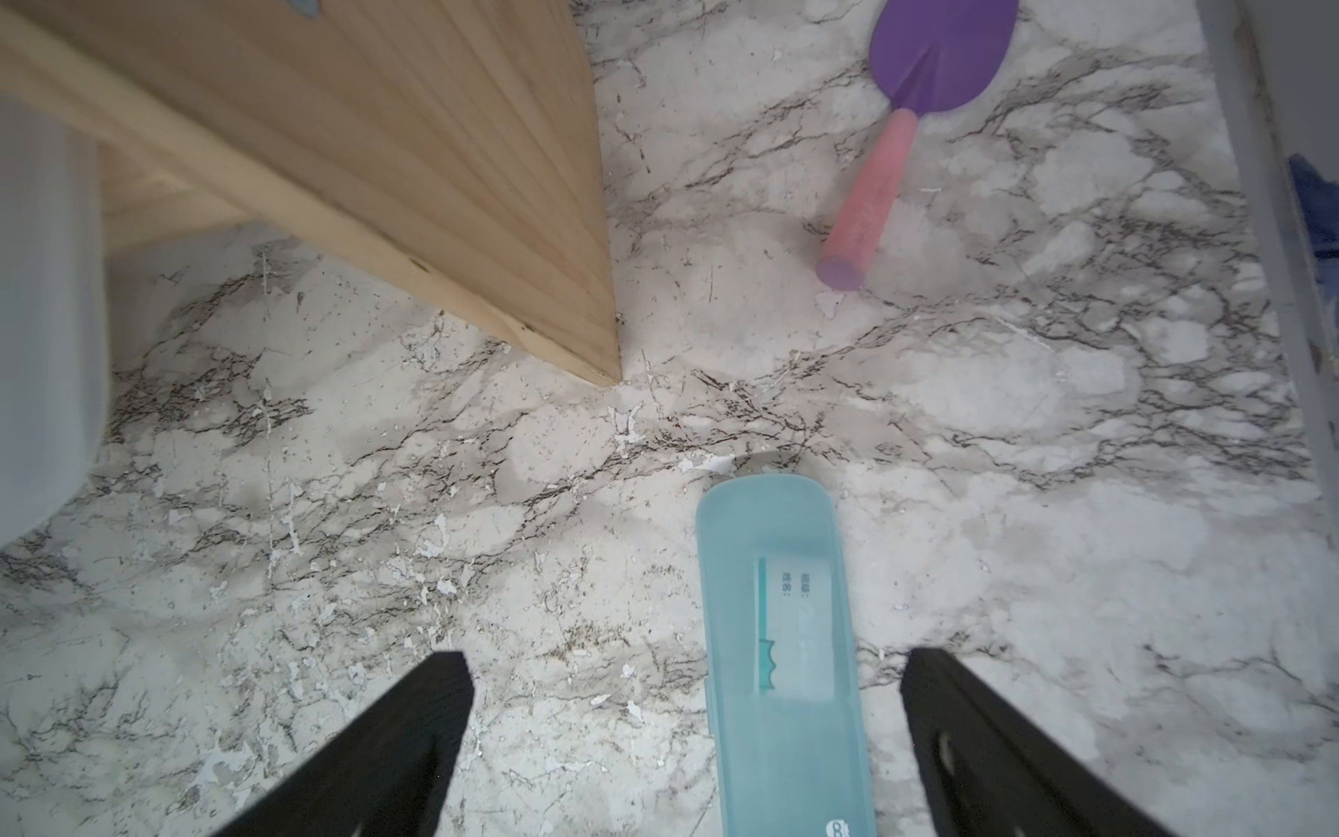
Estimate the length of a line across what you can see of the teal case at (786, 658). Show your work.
True size ~ 7.4 cm
Edges: (709, 668), (853, 651)
Size in pixels = sqrt((853 - 709)**2 + (668 - 651)**2) = 145 px
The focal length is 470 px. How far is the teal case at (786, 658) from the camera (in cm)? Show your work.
Depth = focal length * true size / size in pixels = 470 * 7.4 / 145 = 24.0 cm
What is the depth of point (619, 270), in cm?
28.9
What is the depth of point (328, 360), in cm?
31.3
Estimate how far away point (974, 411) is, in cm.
25.2
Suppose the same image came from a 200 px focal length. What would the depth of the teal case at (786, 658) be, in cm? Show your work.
Depth = focal length * true size / size in pixels = 200 * 7.4 / 145 = 10.2 cm
